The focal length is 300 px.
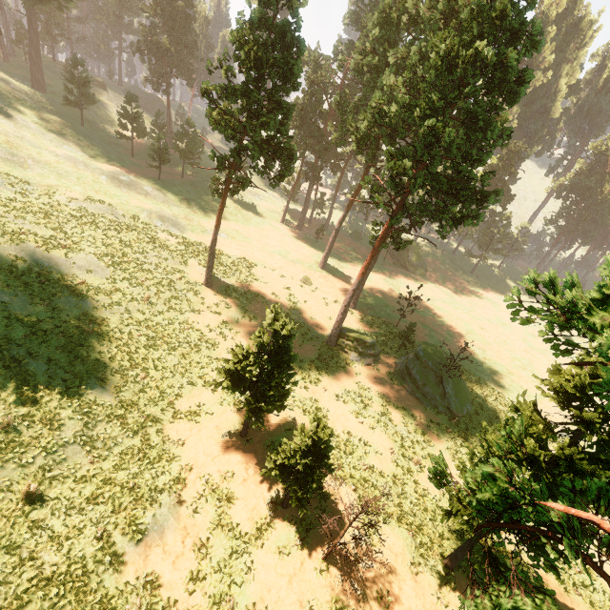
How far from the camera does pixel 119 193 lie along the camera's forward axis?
35.6 metres

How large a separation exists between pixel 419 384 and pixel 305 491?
18.1m

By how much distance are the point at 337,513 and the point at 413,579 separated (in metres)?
4.33

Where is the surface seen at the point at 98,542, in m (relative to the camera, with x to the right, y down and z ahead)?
(-7.93, 9.14, 11.73)

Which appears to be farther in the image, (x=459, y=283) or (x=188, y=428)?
(x=459, y=283)

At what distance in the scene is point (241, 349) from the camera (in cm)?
1537

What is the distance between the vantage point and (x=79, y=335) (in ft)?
63.5

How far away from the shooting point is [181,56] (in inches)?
2165

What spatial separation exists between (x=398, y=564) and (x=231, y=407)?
41.0ft

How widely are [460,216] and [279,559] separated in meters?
22.4

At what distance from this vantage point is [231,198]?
176 ft

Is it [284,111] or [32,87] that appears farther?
[32,87]

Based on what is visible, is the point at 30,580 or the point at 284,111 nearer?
the point at 30,580

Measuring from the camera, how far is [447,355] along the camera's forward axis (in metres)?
31.7

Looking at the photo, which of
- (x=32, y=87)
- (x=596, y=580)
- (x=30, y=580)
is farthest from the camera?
(x=32, y=87)

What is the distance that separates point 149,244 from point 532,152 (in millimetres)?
79585

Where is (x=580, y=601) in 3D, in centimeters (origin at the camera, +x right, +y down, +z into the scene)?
(1515, 1631, 1675)

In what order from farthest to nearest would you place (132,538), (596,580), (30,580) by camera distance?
(596,580)
(132,538)
(30,580)

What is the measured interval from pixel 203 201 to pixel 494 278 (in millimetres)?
62571

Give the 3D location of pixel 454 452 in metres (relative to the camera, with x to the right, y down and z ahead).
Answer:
(11.82, 11.67, 24.17)

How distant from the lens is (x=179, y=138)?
47031 mm

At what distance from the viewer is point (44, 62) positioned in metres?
58.7

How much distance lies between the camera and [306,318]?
33.7m
